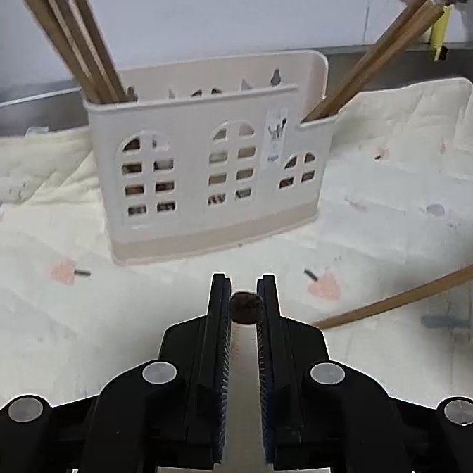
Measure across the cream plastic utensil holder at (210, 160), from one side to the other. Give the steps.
True span ≈ 15.3 cm
Edges: (202, 60), (230, 245)
Span in pixels = sqrt((230 - 202)^2 + (245 - 60)^2) = 187 px
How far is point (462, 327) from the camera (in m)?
0.295
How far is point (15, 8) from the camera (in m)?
0.311
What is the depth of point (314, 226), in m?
0.391
